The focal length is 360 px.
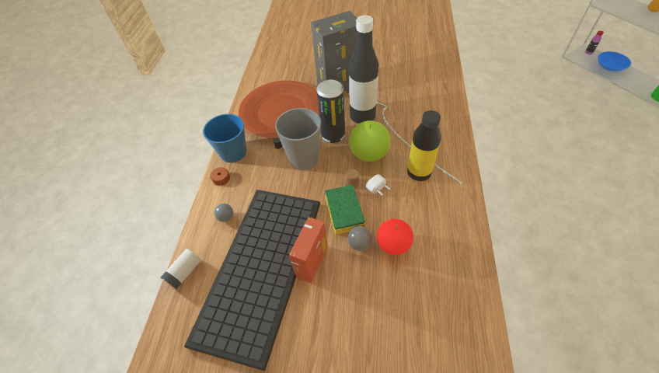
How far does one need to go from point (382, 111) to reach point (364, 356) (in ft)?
1.73

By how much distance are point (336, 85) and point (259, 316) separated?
0.44 meters

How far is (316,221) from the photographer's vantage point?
1.904 ft

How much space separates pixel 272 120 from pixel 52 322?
127.4 cm

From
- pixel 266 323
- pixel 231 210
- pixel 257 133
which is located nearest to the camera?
pixel 266 323

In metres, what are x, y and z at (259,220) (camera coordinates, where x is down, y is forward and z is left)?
(0.062, 0.672, 0.130)

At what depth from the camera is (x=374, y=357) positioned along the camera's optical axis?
539 millimetres

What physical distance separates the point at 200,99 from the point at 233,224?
1.66 meters

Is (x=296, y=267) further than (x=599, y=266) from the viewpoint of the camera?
No

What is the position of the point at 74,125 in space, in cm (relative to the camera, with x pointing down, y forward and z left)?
(-34.6, 206.4, 144.6)

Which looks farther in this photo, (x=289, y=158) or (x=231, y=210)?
(x=289, y=158)

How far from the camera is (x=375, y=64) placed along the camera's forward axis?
72.0 cm

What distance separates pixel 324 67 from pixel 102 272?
1.32 metres

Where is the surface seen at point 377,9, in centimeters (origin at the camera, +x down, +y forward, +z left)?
(-54.3, 111.9, -14.7)

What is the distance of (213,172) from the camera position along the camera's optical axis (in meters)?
0.75

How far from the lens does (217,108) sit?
6.822ft

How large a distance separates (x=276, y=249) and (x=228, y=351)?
0.579 ft

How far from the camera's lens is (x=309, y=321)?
575 millimetres

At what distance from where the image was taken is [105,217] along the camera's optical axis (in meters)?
1.67

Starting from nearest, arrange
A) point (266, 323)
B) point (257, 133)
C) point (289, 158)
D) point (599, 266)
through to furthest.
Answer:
point (266, 323)
point (289, 158)
point (257, 133)
point (599, 266)

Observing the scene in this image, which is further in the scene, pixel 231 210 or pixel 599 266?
pixel 599 266

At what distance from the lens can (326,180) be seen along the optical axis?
0.74 metres

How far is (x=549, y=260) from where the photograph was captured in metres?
1.43
